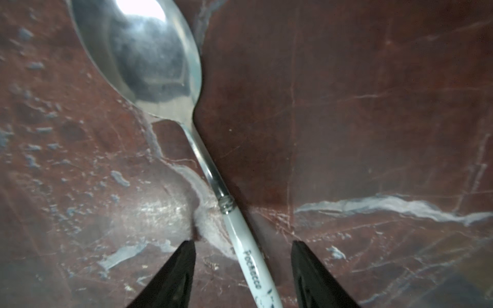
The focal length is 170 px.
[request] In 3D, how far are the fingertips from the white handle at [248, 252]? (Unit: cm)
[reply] 0.3 centimetres.
